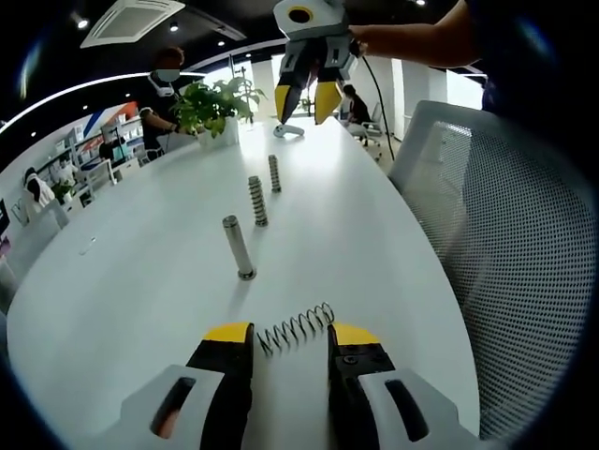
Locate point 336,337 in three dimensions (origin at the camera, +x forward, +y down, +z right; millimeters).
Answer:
(90, 52, 21)

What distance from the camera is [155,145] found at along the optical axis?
1157 mm

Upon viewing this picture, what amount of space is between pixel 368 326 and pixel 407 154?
0.995 ft

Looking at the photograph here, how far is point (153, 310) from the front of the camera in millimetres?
141

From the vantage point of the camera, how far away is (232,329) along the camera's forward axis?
0.315 feet

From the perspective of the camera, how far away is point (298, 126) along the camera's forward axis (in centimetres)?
108.3

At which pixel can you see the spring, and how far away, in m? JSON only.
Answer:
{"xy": [296, 329], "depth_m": 0.127}

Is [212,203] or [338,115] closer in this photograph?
[212,203]

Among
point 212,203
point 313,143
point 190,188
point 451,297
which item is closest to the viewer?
point 451,297

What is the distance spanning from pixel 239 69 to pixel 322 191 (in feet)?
8.383

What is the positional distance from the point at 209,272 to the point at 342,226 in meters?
0.149

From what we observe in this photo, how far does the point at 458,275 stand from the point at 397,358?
13.2 centimetres

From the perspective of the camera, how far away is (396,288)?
143mm

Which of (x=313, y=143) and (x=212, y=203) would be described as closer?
(x=212, y=203)

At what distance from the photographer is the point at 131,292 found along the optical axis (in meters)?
0.158

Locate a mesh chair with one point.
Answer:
(495, 234)

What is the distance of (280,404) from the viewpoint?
0.084 m

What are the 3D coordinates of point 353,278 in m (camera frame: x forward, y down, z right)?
(0.158, 0.038, 0.049)

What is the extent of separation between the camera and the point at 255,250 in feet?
0.654
